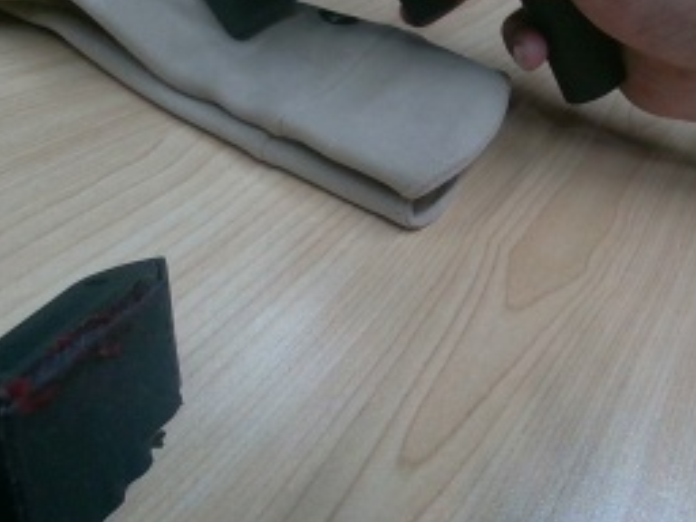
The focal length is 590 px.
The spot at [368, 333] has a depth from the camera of 0.16 m.
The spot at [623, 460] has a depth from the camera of 0.14 m.
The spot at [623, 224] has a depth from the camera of 0.20 m.
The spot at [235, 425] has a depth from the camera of 0.14 m.
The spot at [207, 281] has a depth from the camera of 0.16 m.
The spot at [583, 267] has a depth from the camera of 0.18 m.
